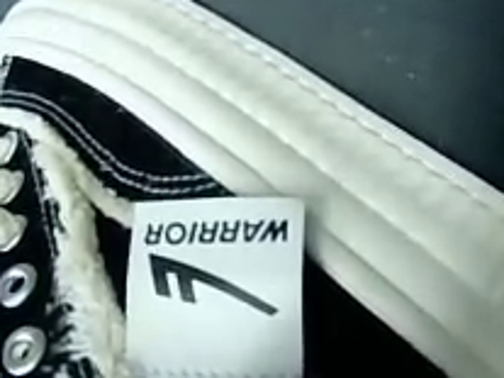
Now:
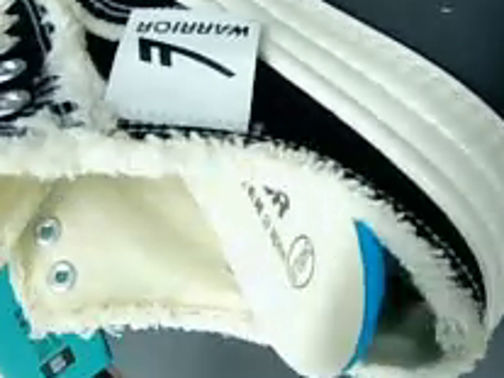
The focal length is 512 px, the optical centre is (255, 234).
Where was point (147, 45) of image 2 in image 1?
[161, 267]
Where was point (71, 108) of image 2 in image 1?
[91, 373]
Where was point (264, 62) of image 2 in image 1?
[313, 265]
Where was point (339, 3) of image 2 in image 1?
[409, 130]
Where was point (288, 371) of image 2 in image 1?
out of view
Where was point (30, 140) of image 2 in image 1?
out of view
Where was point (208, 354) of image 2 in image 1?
out of view
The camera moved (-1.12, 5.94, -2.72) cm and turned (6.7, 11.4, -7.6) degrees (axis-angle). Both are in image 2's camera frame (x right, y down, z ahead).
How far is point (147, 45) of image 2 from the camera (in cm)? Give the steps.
Same point in image 1: (161, 267)
Lens distortion: too large to triangulate
Estimated depth ≈ 11.7 cm
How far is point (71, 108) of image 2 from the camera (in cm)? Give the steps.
Same point in image 1: (91, 373)
Lens distortion: too large to triangulate
Estimated depth ≈ 10.8 cm
